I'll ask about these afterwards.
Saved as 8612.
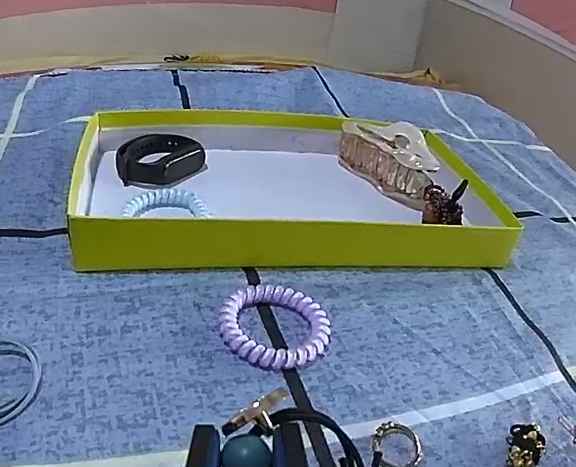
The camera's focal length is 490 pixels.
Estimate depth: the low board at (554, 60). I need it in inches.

Estimated at 39.6in.

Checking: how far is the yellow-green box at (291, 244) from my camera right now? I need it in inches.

10.3in from the camera.

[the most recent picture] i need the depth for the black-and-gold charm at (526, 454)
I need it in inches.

Somewhere near 7.3in.

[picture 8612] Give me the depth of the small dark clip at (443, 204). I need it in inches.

Maybe 13.0in.

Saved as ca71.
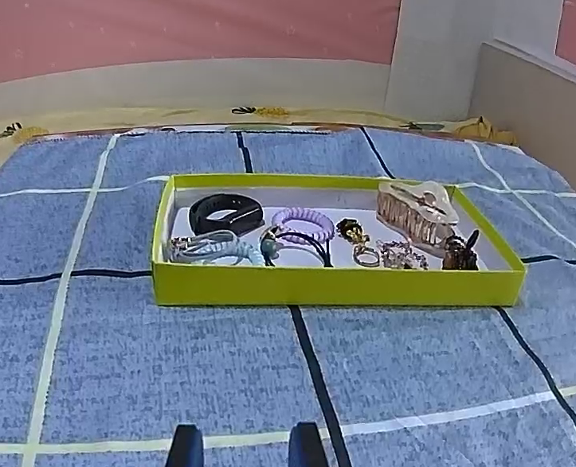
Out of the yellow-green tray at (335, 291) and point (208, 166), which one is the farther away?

Point (208, 166) is further away.

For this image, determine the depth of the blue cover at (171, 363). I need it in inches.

Estimated at 10.9in.

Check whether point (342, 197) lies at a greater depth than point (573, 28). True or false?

false

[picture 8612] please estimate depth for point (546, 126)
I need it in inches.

About 41.6in from the camera.

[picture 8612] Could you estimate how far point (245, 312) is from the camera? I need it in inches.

Maybe 9.4in.

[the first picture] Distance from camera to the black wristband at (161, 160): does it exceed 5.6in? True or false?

true

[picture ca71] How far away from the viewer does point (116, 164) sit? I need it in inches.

About 20.5in from the camera.

